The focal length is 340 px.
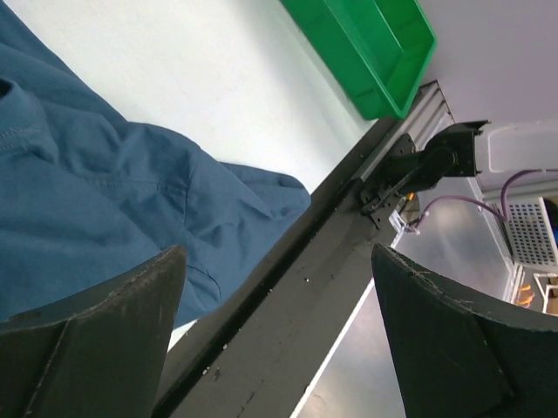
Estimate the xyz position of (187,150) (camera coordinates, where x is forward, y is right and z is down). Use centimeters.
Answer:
(28.6, -8.0, -5.2)

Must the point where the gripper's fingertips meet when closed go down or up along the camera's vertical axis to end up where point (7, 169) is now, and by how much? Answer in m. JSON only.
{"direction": "up", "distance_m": 0.044}

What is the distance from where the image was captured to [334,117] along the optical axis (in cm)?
50.4

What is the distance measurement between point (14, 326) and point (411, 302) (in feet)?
0.33

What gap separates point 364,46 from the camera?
604 mm

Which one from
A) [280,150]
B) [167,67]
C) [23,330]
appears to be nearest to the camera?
[23,330]

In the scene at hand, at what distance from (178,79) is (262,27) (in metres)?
0.16

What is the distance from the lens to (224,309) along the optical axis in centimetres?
35.2

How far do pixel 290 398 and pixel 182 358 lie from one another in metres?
0.14

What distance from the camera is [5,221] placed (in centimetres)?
20.0

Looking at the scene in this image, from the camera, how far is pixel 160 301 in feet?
0.39

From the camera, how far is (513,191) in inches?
31.38

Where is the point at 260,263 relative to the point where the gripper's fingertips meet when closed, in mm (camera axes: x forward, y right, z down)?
(238, -23, 41)

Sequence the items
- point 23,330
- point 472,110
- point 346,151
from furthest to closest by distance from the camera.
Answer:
point 472,110, point 346,151, point 23,330

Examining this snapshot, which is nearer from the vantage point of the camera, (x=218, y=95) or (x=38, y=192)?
(x=38, y=192)

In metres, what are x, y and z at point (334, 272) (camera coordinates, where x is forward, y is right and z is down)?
(0.452, 0.069, 0.080)

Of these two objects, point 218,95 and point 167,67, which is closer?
point 167,67

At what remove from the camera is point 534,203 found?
0.78 m

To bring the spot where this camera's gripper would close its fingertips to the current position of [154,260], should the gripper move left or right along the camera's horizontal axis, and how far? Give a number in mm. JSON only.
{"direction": "left", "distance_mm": 43}

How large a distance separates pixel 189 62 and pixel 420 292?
0.35 metres

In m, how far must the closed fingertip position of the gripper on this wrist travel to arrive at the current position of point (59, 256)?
0.15

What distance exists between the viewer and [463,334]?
0.07 m

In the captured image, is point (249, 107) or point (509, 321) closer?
point (509, 321)

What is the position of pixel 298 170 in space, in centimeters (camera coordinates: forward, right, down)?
(44.3, 2.1, -5.4)

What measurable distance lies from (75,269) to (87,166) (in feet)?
0.29

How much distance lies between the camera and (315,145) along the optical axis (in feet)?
1.54

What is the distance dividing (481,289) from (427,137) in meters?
0.36
